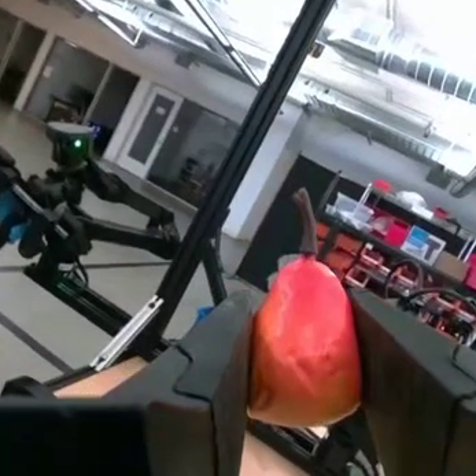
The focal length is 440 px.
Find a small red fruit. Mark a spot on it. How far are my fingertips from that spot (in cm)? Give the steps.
Where the fingertips would meet: pixel (296, 307), depth: about 10.9 cm
Small red fruit: pixel (303, 343), depth: about 9.1 cm
Forward = object depth - fingertip depth = 9.1 - 10.9 = -1.8 cm
Right of the fingertips: about 0.0 cm
Down from the fingertips: about 0.5 cm
Total distance = sqrt(forward^2 + right^2 + down^2) = sqrt((-1.8)^2 + 0.0^2 + 0.5^2) = 1.9 cm
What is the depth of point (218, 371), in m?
0.065
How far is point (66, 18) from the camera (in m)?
5.266
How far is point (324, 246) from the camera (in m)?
2.775
